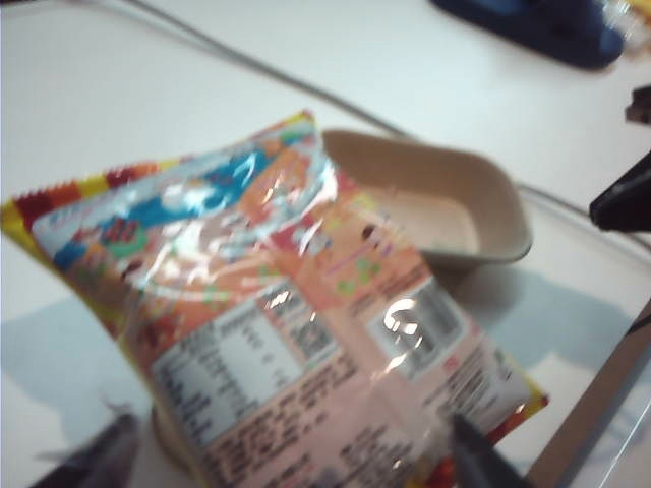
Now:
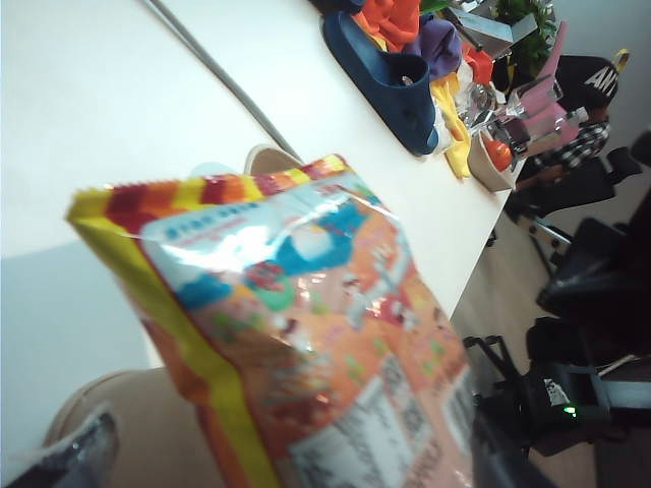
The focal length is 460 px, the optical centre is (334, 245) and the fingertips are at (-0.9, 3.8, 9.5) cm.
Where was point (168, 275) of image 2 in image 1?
[48, 250]
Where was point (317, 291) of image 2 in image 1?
[181, 235]
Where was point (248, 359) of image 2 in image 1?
[113, 301]
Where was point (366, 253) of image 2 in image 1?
[262, 191]
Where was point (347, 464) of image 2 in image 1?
[196, 378]
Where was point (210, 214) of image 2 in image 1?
[95, 197]
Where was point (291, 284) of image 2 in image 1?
[146, 234]
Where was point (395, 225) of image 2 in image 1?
[307, 157]
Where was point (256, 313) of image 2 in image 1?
[104, 262]
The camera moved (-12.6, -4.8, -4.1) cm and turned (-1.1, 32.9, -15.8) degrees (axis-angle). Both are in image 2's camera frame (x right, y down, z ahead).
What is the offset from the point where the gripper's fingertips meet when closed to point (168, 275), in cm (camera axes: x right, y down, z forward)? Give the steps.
In image 1: (48, 250)
Lens distortion: small
Corrected for the turn = (48, 250) rotated by (1.1, -32.9, 15.8) degrees = (-610, 26)
Disparity in x = -610 - 168 = -778 px
Pixels from centre = -610 - 334 = -944 px
Depth = (focal length * move right - pixels from centre * move ahead) / disparity = (460 * (-12.6) - (-944) * (-4.1)) / (-778) = (-5796 - 3870.4) / (-778) = -9666.4 / (-778) = 12.4 cm
Right of the camera = (x - centre x) * depth / focal length = (168 - 334) * 12.4 / 460 = -4.5 cm
Down from the camera = (y - centre y) * depth / focal length = (275 - 245) * 12.4 / 460 = 0.8 cm
Offset = (right, down, depth) - fingertips = (-4.5, 0.8, 12.4) - (-0.9, 3.8, 9.5) = (-3.6, -3.0, 2.9) cm
Between the fingers? no
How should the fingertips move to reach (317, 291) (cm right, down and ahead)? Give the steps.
In image 1: (181, 235)
Lens distortion: small
Corrected for the turn = (181, 235) rotated by (1.1, -32.9, 15.8) degrees = (-218, 107)
Disparity in x = -218 - 317 = -535 px
Pixels from centre = -218 - 334 = -552 px
Depth = (focal length * move right - pixels from centre * move ahead) / disparity = (460 * (-12.6) - (-552) * (-4.1)) / (-535) = (-5796 - 2263.2) / (-535) = -8059.2 / (-535) = 15.1 cm
Right of the camera = (x - centre x) * depth / focal length = (317 - 334) * 15.1 / 460 = -0.6 cm
Down from the camera = (y - centre y) * depth / focal length = (291 - 245) * 15.1 / 460 = 1.5 cm
Offset = (right, down, depth) - fingertips = (-0.6, 1.5, 15.1) - (-0.9, 3.8, 9.5) = (0.3, -2.3, 5.6) cm
Between the fingers? no
